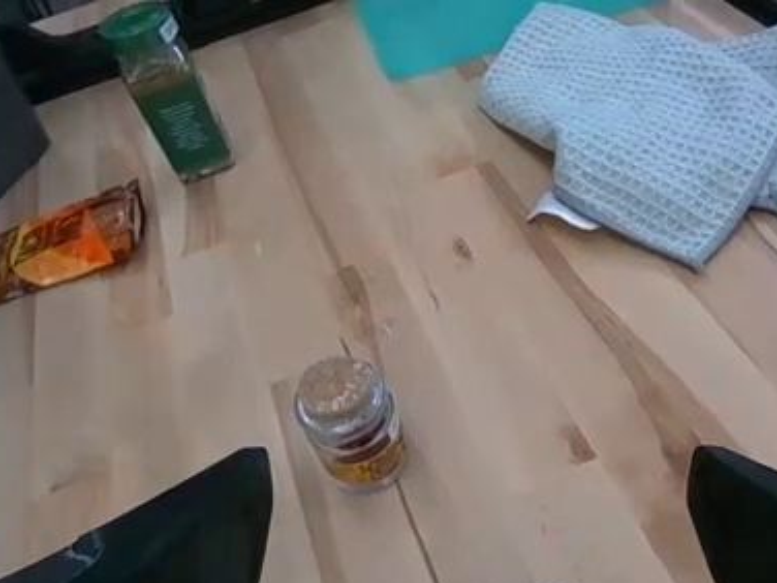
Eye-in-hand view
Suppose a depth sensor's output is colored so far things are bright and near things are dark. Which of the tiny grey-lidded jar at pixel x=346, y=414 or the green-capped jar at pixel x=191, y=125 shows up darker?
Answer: the tiny grey-lidded jar
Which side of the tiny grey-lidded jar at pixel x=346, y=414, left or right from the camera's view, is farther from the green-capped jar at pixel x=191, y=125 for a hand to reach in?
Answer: right
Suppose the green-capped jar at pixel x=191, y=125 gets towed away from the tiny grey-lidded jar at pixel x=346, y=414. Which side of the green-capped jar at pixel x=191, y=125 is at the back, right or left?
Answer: right
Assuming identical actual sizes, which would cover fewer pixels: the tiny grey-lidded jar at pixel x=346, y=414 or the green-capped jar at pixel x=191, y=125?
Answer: the green-capped jar
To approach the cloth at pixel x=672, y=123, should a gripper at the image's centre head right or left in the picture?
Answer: right
